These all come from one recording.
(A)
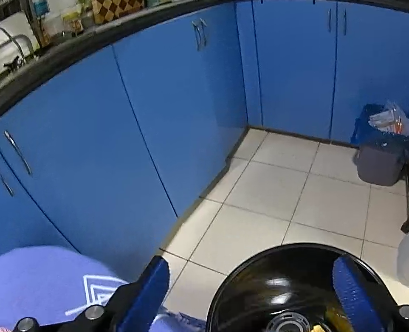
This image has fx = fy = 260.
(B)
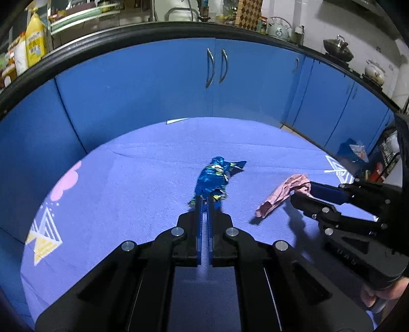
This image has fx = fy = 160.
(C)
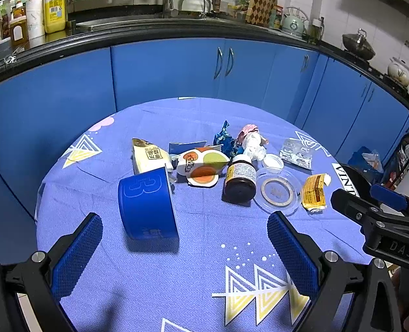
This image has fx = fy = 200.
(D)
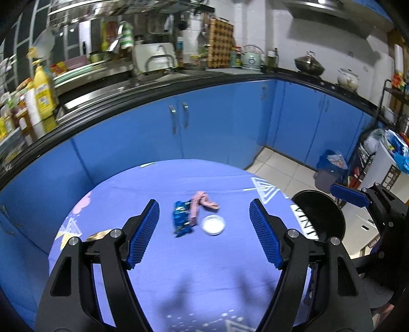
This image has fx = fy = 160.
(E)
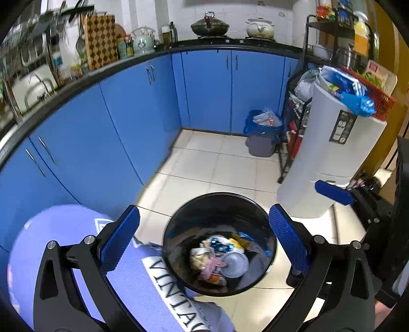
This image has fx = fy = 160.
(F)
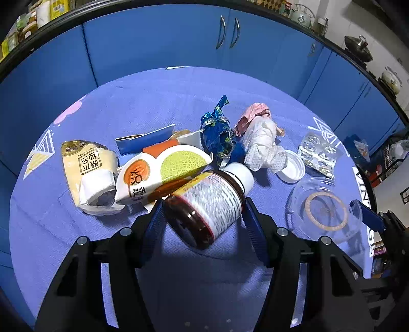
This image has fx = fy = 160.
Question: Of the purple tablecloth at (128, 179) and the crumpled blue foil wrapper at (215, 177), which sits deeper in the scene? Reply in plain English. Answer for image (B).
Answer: The purple tablecloth sits farther back.

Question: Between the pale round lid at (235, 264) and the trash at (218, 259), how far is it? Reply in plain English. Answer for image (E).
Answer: It's about 6.8 cm.

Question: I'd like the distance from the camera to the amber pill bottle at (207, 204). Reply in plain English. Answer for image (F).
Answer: Its depth is about 9.0 cm.

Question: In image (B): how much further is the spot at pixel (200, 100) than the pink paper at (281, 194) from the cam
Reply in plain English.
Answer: Depth difference is 27.9 cm.

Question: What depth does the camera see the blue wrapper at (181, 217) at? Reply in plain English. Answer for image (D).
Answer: Looks like 27.1 cm.

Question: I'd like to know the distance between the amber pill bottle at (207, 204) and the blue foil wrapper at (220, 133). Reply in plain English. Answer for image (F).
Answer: 7.0 cm or so.

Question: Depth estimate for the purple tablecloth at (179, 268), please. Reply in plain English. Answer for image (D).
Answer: The purple tablecloth at (179, 268) sits about 21.8 cm away.

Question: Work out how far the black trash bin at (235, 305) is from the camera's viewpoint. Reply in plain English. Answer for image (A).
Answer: Looks like 31.4 cm.

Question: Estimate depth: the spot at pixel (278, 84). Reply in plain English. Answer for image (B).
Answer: Depth: 71.7 cm.

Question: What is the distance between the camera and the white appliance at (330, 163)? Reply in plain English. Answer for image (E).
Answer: That's 48.9 cm.

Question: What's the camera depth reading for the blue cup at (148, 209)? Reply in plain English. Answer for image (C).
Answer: Somewhere near 17.4 cm.

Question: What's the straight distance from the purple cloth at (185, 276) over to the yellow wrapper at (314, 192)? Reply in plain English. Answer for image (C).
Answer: The distance is about 23.1 cm.

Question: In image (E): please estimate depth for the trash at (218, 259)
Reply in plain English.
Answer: About 38.2 cm.

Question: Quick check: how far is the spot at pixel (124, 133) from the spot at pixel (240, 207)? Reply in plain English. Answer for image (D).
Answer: roughly 37.7 cm

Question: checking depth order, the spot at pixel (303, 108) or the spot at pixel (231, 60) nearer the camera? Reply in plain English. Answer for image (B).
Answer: The spot at pixel (231, 60) sits closer.

